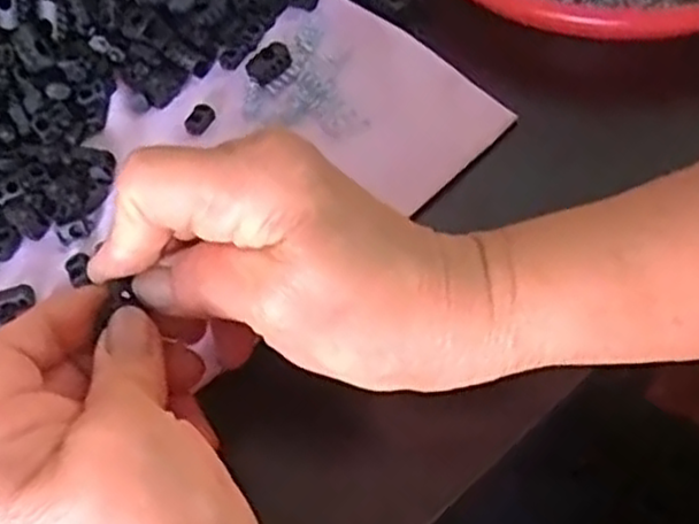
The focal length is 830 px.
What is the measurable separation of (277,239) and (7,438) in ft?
0.294

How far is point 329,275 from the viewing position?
0.751 ft

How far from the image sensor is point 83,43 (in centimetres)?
38.2

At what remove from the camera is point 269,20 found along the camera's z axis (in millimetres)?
401

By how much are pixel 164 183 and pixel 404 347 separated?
0.084m

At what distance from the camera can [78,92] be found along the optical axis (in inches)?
14.70

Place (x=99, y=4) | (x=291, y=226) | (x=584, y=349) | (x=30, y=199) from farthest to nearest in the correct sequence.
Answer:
(x=99, y=4) → (x=30, y=199) → (x=584, y=349) → (x=291, y=226)

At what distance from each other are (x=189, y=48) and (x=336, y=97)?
75 mm

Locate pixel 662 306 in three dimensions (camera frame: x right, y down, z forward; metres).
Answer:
(0.095, 0.013, 0.255)

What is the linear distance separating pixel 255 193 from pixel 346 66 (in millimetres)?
171

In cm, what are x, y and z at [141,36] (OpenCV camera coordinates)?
(-9.6, -10.5, 38.1)

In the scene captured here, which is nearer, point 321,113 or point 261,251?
point 261,251

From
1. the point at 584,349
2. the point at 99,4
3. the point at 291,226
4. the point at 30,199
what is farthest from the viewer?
the point at 99,4

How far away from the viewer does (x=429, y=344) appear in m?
0.242

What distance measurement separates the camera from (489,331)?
0.246 m

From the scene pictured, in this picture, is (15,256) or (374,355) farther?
(15,256)

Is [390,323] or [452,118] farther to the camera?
[452,118]

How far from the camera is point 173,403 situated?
0.270 metres

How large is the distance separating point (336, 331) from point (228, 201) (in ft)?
0.157

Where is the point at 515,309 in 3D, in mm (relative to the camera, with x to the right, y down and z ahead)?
(49, 14, 248)

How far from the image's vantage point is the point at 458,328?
0.243 meters

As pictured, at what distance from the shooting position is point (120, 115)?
37.7 cm

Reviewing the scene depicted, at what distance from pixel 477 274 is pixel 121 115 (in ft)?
0.670
